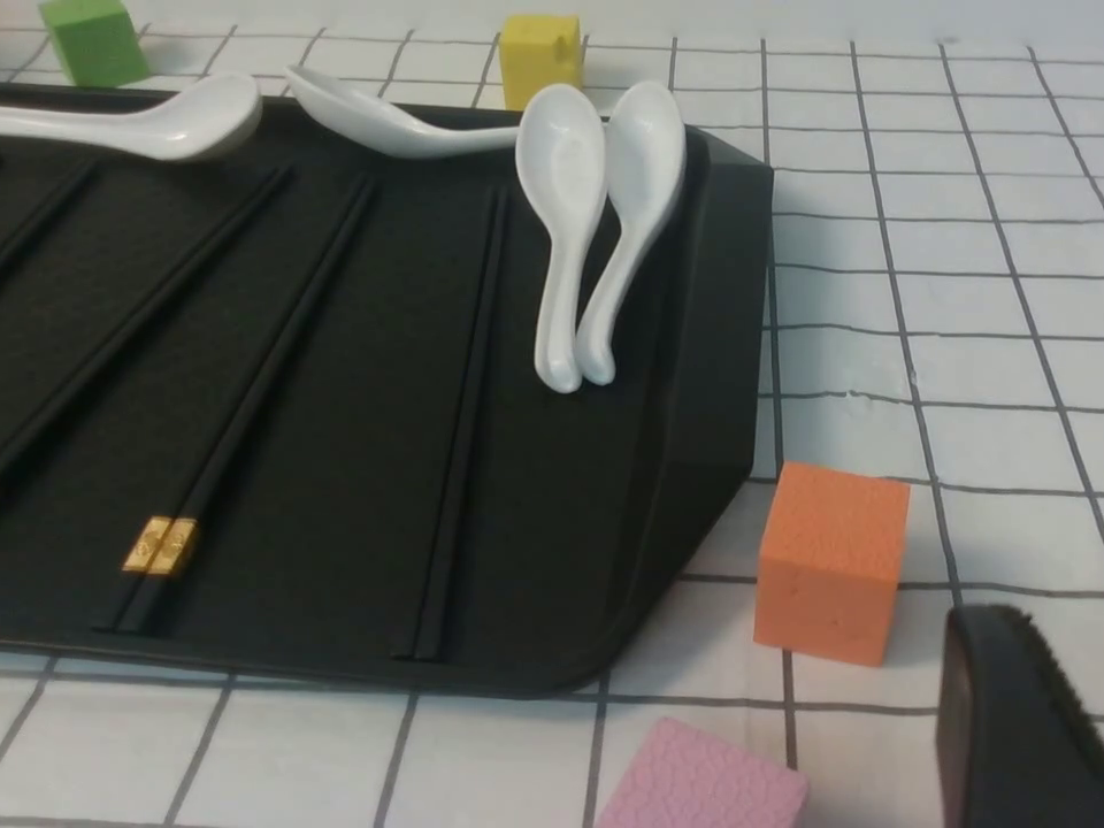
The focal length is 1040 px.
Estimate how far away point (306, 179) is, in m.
0.500
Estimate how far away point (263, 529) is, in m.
0.329
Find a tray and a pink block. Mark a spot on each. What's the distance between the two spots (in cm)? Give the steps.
Tray: at (708, 346), depth ≈ 35.6 cm
Pink block: at (708, 783), depth ≈ 23.0 cm
Difference in the image plane ≈ 10.7 cm
Depth difference = 35.6 − 23.0 = 12.6 cm
Total distance = √(difference in the image plane² + depth difference²) = √(10.7² + 12.6²) = 16.5 cm
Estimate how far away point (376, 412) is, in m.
0.371
